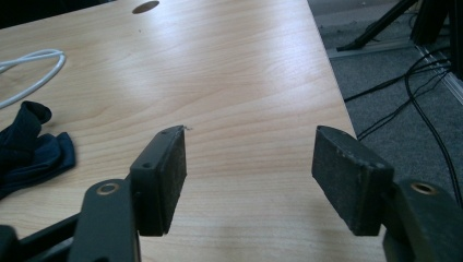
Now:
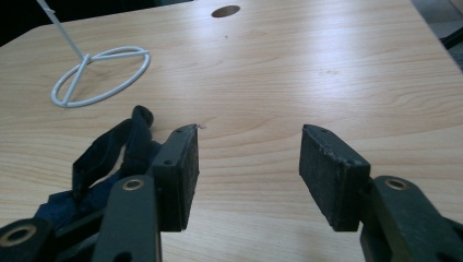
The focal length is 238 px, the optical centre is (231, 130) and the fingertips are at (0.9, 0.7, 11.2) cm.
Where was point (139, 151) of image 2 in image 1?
[21, 143]
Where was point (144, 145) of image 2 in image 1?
[31, 138]
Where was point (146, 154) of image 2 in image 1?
[33, 146]
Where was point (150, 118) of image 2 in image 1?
[45, 113]
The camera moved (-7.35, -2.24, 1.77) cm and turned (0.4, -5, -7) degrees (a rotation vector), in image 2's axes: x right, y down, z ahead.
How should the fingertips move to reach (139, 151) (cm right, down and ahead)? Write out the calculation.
In image 1: (21, 143)
Lens distortion: small
Without the rotation = (21, 143) rotated by (-0.4, 5, 7) degrees = (55, 121)
Shift in x = 55 − 139 = -84 px
Pixels from centre = 55 − 231 = -176 px
Depth = (focal length × move right − pixels from centre × move ahead) / shift = (238 × (-7.35) − (-176) × 1.77) / (-84) = (-1749.3 − (-311.52)) / (-84) = -1437.78 / (-84) = 17.1 cm
Right of the camera = (x − centre x) × depth / focal length = (139 − 231) × 17.1 / 238 = -6.6 cm
Down from the camera = (y − centre y) × depth / focal length = (151 − 130) × 17.1 / 238 = 1.5 cm
Offset = (right, down, depth) − fingertips = (-6.6, 1.5, 17.1) − (0.9, 0.7, 11.2) = (-7.5, 0.8, 5.9) cm
Is that point where the fingertips would close? no
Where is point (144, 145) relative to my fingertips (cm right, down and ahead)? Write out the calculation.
In image 1: (31, 138)
Lens distortion: small
Without the rotation = (31, 138) rotated by (-0.4, 5, 7) degrees = (64, 117)
Shift in x = 64 − 144 = -80 px
Pixels from centre = 64 − 231 = -167 px
Depth = (focal length × move right − pixels from centre × move ahead) / shift = (238 × (-7.35) − (-167) × 1.77) / (-80) = (-1749.3 − (-295.59)) / (-80) = -1453.71 / (-80) = 18.2 cm
Right of the camera = (x − centre x) × depth / focal length = (144 − 231) × 18.2 / 238 = -6.7 cm
Down from the camera = (y − centre y) × depth / focal length = (145 − 130) × 18.2 / 238 = 1.1 cm
Offset = (right, down, depth) − fingertips = (-6.7, 1.1, 18.2) − (0.9, 0.7, 11.2) = (-7.6, 0.4, 7.0) cm
Is that point where the fingertips would close? no
